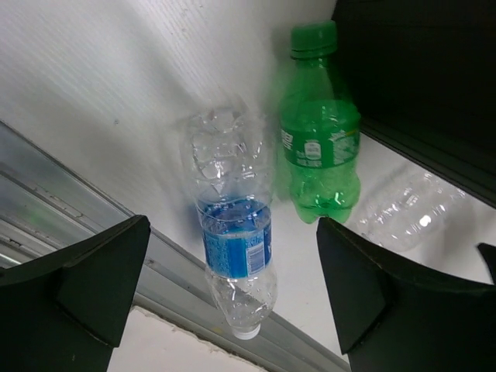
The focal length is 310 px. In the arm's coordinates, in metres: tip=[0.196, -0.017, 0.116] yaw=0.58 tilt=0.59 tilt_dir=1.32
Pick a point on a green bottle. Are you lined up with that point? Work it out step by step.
Green bottle: pixel (319, 115)
Going straight down, the gripper lands at: (176, 152)
Error right in the picture: about 0.090 m
Error up in the picture: about 0.030 m
Picture right, in the arm's axes = (cos(yaw), sin(yaw)) = (cos(0.58), sin(0.58)) = (0.836, 0.548)
Picture up, in the arm's axes = (-sin(yaw), cos(yaw)) = (-0.548, 0.836)
Move = error right * picture right + error up * picture up = 0.090 * (0.836, 0.548) + 0.030 * (-0.548, 0.836) = (0.059, 0.074) m
New position = tip + move = (0.196, -0.017) + (0.059, 0.074) = (0.255, 0.057) m
Length of the move = sqrt(0.059^2 + 0.074^2) = 0.095 m
Lined up (within 0.02 m)? 0.095 >= 0.02, so no
